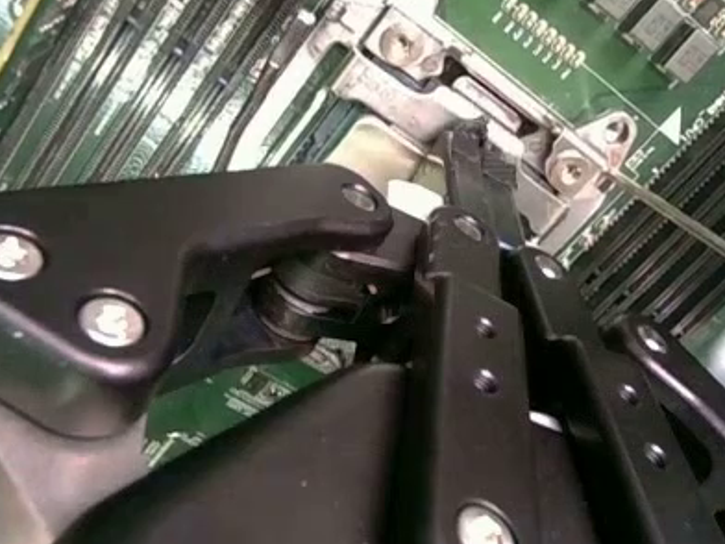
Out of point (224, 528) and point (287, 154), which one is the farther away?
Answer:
Point (287, 154) is the more distant one.
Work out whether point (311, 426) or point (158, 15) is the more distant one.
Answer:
Point (158, 15) lies farther out.
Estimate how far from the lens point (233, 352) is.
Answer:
Approximately 10.8 cm.
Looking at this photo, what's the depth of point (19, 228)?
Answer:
I'd say 7.8 cm.
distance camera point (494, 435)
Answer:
Its depth is about 7.8 cm.
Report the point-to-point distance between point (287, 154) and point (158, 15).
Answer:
It's about 3.8 cm.
